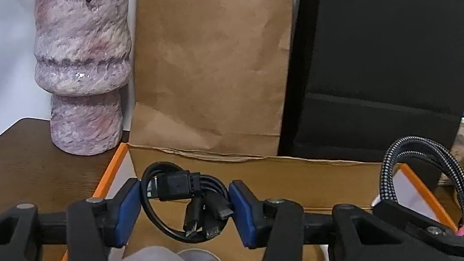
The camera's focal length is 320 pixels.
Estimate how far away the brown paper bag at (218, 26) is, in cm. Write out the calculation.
True size ≈ 20.4 cm
Edge pixels: (136, 20), (289, 33)
Size in the image = √((289 - 136)² + (33 - 20)²) = 154 px
Distance = focal length · true size / size in the image = 320 · 20.4 / 154 = 42.4 cm
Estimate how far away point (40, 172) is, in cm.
38.1
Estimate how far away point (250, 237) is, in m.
0.10
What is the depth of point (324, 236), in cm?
9.6
